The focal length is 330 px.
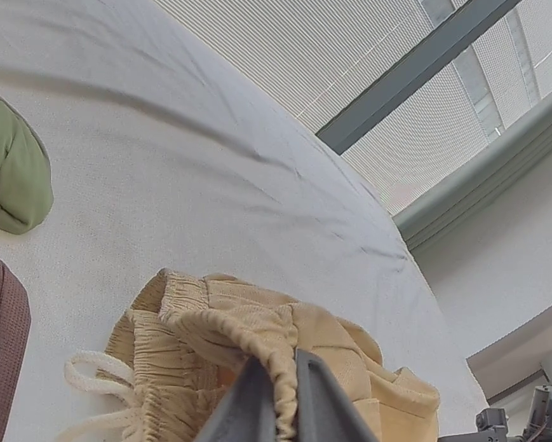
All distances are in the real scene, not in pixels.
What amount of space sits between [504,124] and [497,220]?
59.7 cm

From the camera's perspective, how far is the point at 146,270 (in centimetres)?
31.7

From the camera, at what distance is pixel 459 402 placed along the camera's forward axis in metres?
0.734

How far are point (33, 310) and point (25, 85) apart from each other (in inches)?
10.18

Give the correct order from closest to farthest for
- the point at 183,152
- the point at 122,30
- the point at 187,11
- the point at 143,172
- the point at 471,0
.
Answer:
the point at 143,172
the point at 183,152
the point at 122,30
the point at 187,11
the point at 471,0

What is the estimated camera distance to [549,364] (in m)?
1.716

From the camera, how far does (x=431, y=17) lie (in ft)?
4.011

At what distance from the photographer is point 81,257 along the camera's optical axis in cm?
27.0

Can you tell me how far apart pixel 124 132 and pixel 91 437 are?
35.0 cm

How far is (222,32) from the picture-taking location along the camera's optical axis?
3.595ft

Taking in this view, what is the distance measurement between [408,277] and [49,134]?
1128 mm

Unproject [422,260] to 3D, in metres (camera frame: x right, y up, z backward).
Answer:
(0.973, -0.277, -2.106)

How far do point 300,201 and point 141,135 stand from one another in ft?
1.347

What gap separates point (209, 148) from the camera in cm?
56.2

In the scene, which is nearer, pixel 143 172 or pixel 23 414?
pixel 23 414

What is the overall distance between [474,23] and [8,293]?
1.683 meters

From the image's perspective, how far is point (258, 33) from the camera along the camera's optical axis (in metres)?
1.132

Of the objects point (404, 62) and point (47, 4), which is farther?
point (404, 62)

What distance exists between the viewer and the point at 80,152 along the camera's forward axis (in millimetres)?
326

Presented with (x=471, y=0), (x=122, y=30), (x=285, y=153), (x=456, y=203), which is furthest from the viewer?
(x=456, y=203)

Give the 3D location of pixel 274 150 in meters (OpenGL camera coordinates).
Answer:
(-0.003, 0.180, -0.834)

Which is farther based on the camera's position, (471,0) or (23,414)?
(471,0)

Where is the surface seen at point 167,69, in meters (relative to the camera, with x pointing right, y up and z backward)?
(-0.228, 0.312, -0.622)
